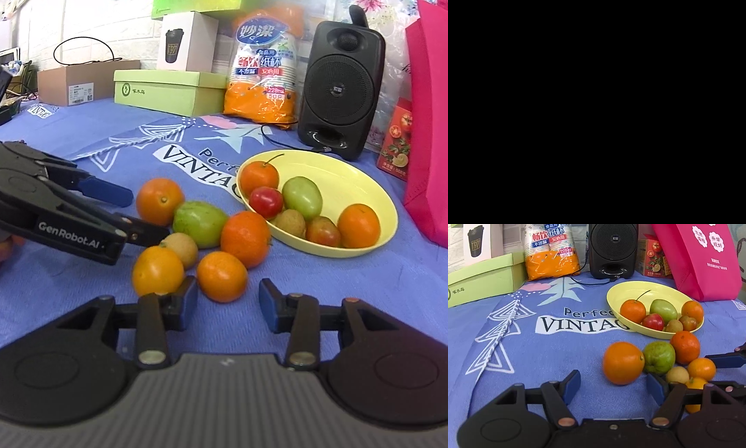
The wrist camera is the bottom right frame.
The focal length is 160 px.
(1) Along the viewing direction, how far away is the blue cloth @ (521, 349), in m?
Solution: Depth: 0.178 meters.
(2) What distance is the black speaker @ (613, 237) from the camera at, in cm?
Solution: Depth: 34.1 centimeters.
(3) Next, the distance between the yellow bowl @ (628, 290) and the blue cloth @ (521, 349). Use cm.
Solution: They're about 24.4 centimeters apart.
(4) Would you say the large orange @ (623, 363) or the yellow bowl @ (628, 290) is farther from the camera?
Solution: The yellow bowl is further away.
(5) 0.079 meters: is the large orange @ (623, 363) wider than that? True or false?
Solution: False.
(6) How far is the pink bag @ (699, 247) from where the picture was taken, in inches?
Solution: It's about 13.2 inches away.
